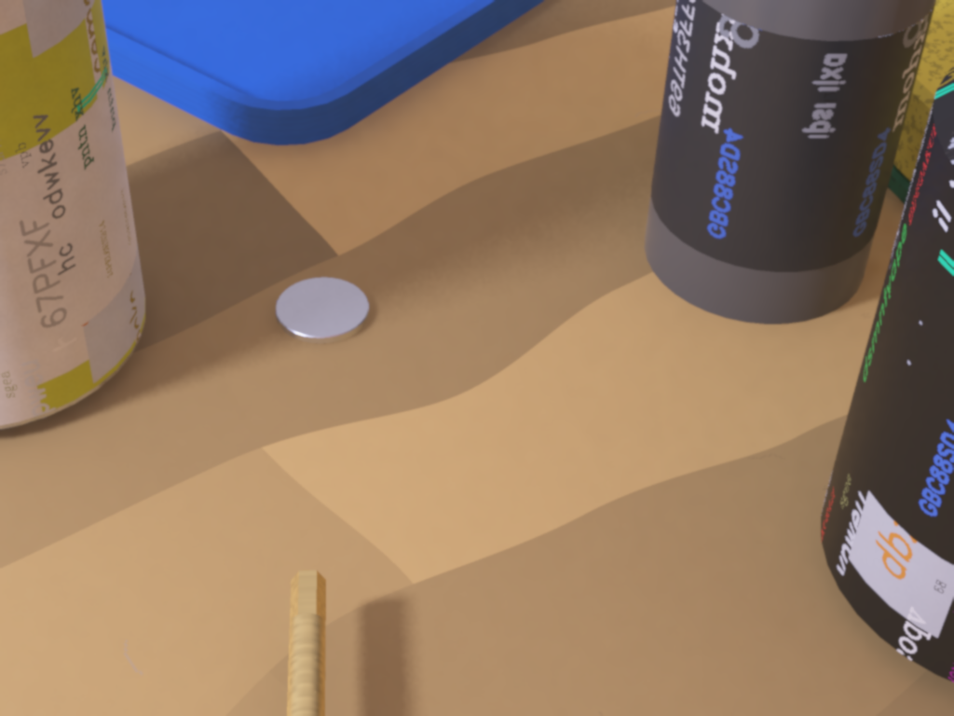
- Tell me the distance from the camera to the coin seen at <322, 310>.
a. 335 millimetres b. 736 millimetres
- a. 335 millimetres
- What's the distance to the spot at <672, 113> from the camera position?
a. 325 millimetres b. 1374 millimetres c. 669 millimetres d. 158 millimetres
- a. 325 millimetres
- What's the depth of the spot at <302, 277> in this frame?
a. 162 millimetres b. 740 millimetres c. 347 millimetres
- c. 347 millimetres
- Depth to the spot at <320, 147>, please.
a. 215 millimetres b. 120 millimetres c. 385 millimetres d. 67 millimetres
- c. 385 millimetres
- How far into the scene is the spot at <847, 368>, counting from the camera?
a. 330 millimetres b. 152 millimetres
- a. 330 millimetres
